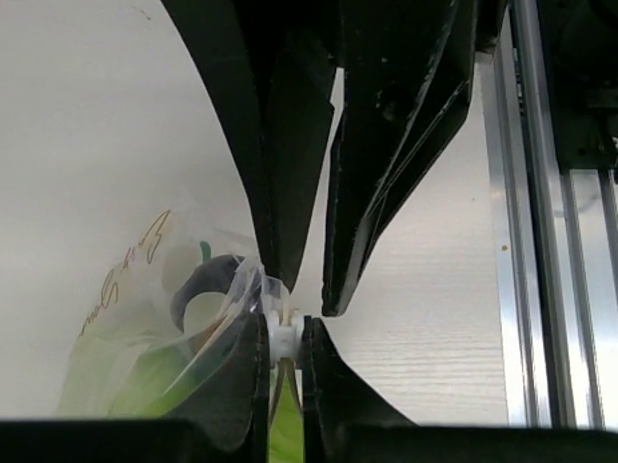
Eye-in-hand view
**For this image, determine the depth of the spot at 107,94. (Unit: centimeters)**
45.2

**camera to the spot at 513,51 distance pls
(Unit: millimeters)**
463

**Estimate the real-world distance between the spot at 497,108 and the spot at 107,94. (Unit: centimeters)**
33.1

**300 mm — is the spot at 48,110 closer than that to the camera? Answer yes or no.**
No.

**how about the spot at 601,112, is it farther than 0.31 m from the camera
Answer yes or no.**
Yes.

